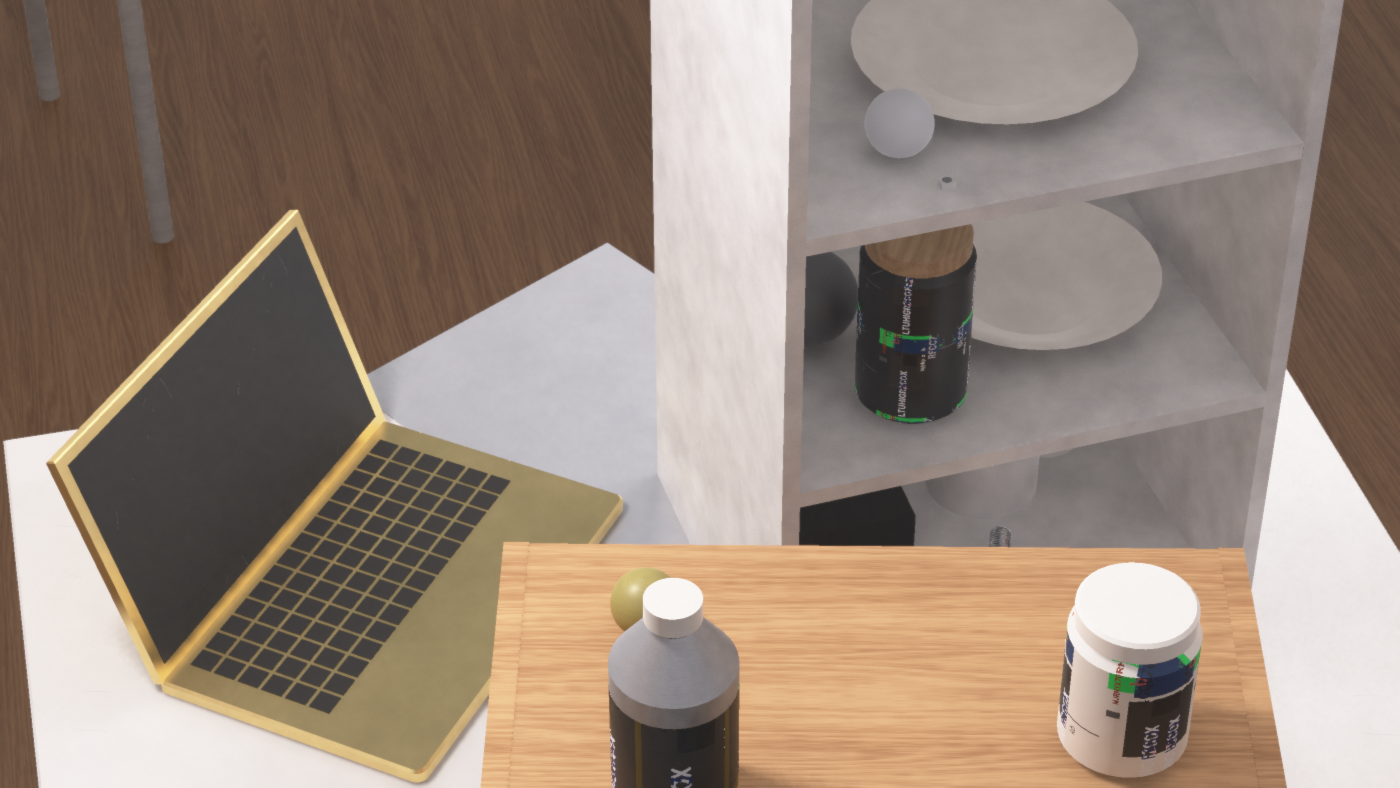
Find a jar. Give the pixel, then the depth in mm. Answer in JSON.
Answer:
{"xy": [915, 324], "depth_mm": 1925}

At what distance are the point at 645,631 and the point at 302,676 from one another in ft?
2.050

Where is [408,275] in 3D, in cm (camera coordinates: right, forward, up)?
(-37.0, 385.7, 15.0)

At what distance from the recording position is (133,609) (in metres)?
2.062

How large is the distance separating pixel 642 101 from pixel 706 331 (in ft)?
7.052

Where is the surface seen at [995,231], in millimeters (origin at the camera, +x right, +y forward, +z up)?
(207, 2131, 114)

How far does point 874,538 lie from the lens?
2.151 metres

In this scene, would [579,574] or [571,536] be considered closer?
[579,574]

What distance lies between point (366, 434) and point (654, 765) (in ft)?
2.584

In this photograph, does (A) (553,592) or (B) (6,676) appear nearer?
(A) (553,592)

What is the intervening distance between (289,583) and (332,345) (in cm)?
19.0

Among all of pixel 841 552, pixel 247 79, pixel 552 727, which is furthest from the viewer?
pixel 247 79

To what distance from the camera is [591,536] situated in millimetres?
2202

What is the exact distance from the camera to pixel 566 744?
163.8cm

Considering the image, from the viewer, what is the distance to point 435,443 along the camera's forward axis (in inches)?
89.82

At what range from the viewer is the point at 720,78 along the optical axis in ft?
6.144

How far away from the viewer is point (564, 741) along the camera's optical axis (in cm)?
163.9

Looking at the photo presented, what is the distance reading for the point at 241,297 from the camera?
2154 millimetres
